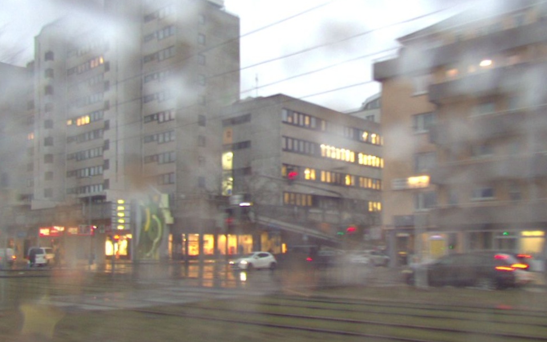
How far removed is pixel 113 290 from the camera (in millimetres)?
23779

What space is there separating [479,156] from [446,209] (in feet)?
13.5

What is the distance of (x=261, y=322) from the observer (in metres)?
11.7

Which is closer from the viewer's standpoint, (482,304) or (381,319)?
(381,319)

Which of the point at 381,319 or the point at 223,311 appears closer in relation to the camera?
the point at 381,319

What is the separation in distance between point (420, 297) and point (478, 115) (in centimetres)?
2489

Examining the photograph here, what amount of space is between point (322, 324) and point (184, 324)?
9.15 feet

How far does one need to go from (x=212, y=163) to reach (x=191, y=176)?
439 cm

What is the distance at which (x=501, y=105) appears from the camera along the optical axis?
3737cm

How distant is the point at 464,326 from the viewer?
34.9 feet

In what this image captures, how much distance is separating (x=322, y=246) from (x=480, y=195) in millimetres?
34424

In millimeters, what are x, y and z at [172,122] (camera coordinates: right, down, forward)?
(-13405, -6206, 76759)

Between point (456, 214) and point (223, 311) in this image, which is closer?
point (223, 311)

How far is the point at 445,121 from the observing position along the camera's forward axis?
131 feet

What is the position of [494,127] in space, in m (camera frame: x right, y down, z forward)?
(13.85, -2.63, 35.99)

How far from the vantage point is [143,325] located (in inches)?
453

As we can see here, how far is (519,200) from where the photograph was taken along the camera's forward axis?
36.0 m

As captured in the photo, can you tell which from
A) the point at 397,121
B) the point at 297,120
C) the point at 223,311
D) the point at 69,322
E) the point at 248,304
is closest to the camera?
the point at 69,322

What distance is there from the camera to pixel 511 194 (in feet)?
119

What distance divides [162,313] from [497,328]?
7.67m

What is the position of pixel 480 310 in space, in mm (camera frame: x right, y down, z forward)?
(4898, 3205, 13161)

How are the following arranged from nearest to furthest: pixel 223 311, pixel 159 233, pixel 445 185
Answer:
pixel 223 311 → pixel 445 185 → pixel 159 233

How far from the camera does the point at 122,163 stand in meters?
79.0
